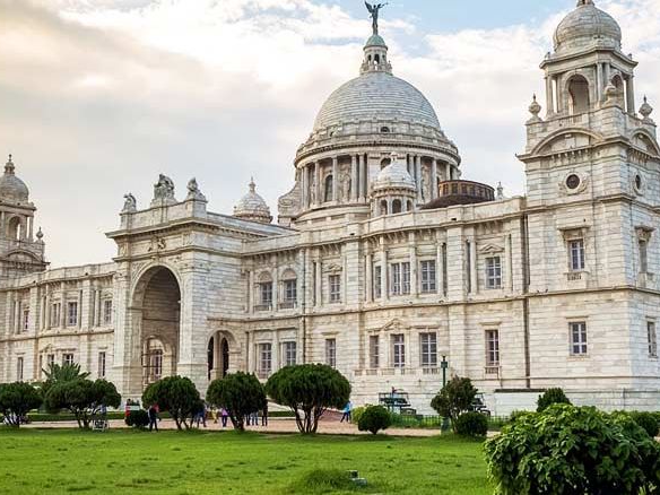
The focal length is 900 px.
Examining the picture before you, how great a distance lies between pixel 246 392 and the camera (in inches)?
1550

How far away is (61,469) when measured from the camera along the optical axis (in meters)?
23.8

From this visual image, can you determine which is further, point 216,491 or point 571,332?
point 571,332

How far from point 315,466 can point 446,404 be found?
50.0 ft

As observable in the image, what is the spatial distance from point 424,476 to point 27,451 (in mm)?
15220

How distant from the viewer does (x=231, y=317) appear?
206 feet

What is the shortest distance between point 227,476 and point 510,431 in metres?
11.0

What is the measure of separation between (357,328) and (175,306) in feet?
57.5

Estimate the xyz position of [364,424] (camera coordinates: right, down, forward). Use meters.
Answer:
(1.41, 7.21, 36.52)

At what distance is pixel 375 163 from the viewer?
78089 millimetres

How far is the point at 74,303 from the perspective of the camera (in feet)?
256

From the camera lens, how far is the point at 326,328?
58.9 metres

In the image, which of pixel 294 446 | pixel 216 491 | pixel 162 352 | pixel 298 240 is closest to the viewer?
pixel 216 491

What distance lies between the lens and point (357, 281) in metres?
57.1

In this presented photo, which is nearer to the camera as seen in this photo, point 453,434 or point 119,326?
point 453,434

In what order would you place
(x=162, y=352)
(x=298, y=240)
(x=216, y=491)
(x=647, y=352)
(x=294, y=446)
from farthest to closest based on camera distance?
1. (x=162, y=352)
2. (x=298, y=240)
3. (x=647, y=352)
4. (x=294, y=446)
5. (x=216, y=491)

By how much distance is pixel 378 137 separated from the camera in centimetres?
7834

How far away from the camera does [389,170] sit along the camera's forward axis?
6877 centimetres

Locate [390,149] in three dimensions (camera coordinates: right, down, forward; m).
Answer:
(5.29, -8.55, 78.33)

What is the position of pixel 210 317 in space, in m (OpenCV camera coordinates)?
(-8.10, 4.72, 60.96)

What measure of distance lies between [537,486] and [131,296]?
55274 mm

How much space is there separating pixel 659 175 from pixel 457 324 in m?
13.8

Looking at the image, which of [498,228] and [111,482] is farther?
[498,228]
